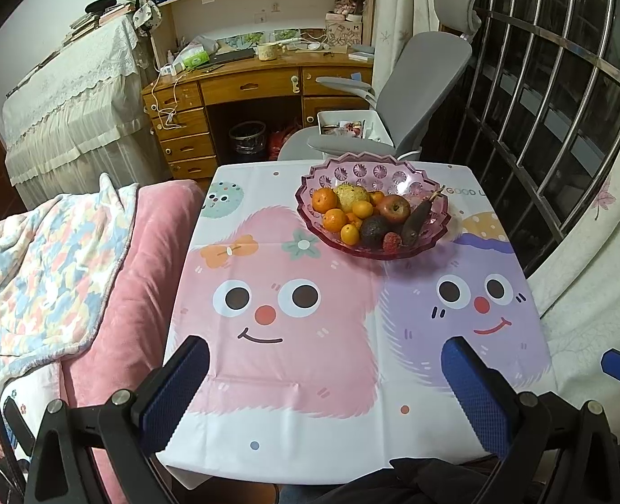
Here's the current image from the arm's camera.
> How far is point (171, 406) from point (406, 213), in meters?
0.47
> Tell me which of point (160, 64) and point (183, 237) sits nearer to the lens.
point (183, 237)
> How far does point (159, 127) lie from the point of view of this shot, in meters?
1.24
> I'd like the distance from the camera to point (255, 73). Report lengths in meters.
1.07
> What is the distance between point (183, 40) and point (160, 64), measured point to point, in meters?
0.27
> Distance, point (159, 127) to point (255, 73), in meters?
0.60
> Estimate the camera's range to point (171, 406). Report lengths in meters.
0.08
